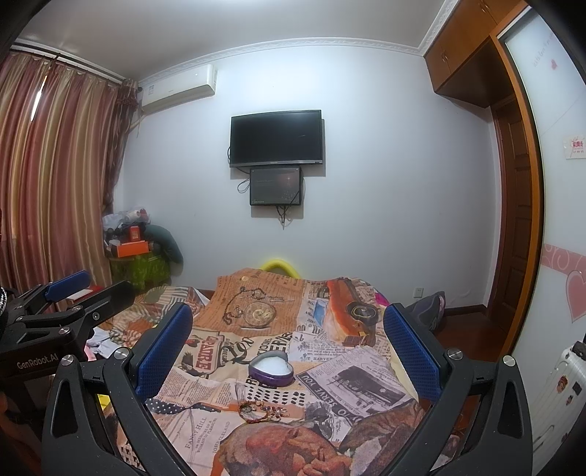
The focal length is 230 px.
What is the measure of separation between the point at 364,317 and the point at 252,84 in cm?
196.0

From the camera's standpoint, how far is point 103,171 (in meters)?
1.610

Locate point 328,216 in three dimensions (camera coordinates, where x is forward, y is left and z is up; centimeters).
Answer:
(169.9, -33.0, 19.8)

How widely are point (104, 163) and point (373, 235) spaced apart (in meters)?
2.579

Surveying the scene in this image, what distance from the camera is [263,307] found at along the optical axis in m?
0.905

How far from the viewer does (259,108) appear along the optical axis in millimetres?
1649

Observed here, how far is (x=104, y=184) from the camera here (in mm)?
1663

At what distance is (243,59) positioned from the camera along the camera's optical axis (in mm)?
1588

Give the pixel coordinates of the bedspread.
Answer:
[200,431]

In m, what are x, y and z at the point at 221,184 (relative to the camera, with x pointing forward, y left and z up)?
(1.793, 0.529, 0.482)

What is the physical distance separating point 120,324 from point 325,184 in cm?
162.2

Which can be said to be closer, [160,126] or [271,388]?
[271,388]

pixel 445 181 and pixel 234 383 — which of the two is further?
pixel 445 181

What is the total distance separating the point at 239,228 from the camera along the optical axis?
1.823 metres

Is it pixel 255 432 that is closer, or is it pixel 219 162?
pixel 255 432

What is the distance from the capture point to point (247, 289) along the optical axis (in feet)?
3.185

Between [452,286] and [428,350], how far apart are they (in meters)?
2.140

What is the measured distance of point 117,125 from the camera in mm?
1633
